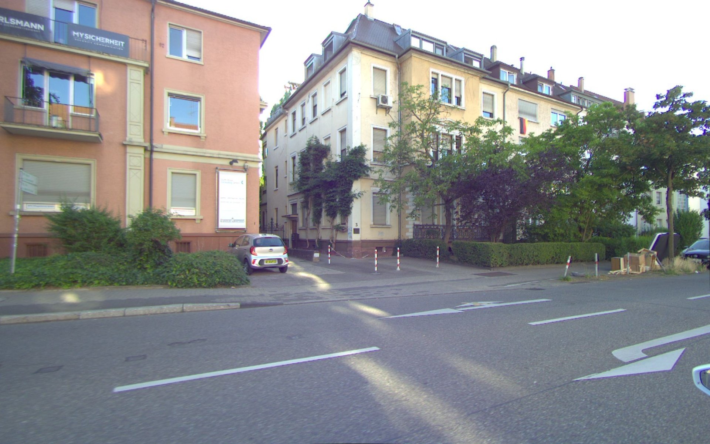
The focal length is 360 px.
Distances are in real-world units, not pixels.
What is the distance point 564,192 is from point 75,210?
23.1 m

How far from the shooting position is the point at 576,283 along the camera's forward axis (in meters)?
11.8

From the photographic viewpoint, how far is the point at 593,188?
60.4 ft

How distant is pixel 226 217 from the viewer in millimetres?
17201

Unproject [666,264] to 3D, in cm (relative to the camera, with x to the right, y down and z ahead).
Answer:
(1379, 171, 1624)

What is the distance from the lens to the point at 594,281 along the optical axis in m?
12.3

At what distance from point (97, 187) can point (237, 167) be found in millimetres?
5692

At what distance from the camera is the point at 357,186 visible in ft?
68.8

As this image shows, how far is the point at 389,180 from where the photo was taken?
19494 mm

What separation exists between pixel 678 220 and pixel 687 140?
45.6ft

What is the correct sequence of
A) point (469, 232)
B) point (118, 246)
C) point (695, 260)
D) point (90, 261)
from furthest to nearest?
point (469, 232) > point (695, 260) > point (118, 246) > point (90, 261)

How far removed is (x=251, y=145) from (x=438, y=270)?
10760 millimetres

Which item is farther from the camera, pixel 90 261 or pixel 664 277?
pixel 664 277

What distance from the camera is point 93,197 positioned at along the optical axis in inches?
566

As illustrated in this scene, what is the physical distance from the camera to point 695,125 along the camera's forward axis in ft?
53.9

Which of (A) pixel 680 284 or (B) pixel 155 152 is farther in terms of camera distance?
(B) pixel 155 152

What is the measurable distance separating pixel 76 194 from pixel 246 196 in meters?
6.66

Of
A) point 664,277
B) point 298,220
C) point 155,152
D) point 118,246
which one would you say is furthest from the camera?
point 298,220

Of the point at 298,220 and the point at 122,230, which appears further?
the point at 298,220

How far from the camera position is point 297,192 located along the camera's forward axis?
93.3 feet

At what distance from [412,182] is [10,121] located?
15414mm

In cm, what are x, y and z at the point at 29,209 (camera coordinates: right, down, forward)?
(-1198, -53, 1331)

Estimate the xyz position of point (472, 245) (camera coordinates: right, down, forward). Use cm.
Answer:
(525, 92, 1667)
